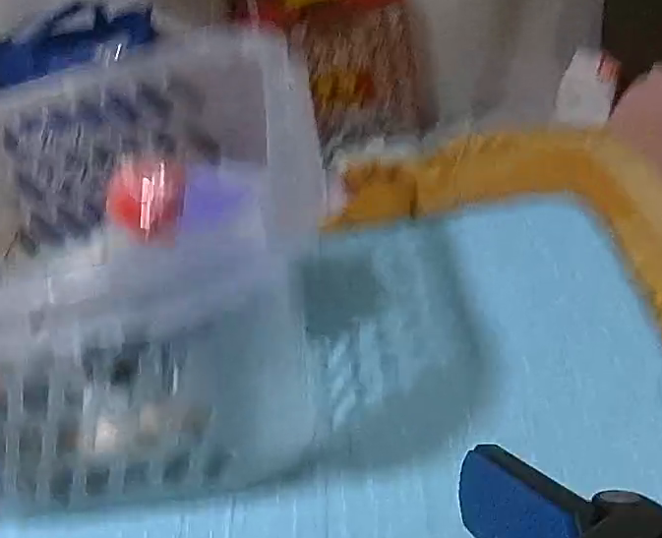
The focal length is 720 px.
Which is closer: the surface at (571,30), the surface at (470,308)?
A. the surface at (470,308) B. the surface at (571,30)
A
What's the distance from my viewpoint to the surface at (384,515)?
A. 25 centimetres B. 48 centimetres
A
Could you work out the distance between the surface at (241,92) and the surface at (321,379)?
A. 26 centimetres B. 37 centimetres C. 19 centimetres D. 13 centimetres
D
